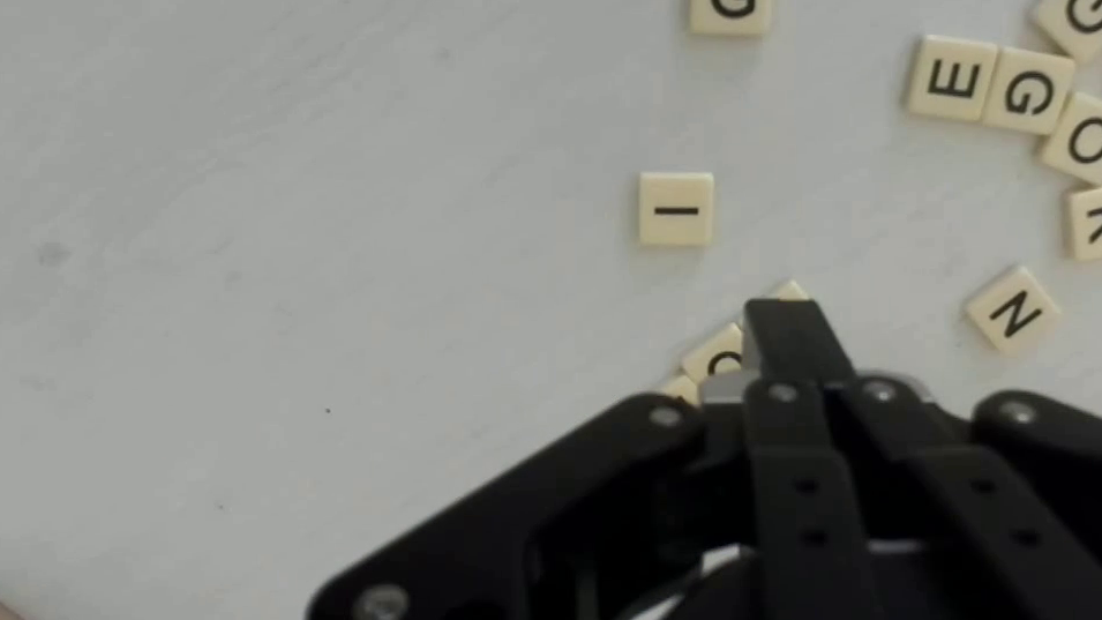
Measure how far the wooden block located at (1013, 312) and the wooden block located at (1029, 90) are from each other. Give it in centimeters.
5.8 cm
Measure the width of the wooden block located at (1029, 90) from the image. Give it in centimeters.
1.8 cm
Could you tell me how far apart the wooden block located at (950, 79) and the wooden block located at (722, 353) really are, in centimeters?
9.0 cm
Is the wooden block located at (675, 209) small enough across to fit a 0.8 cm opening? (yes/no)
no
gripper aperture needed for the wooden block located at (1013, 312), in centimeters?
1.9 cm
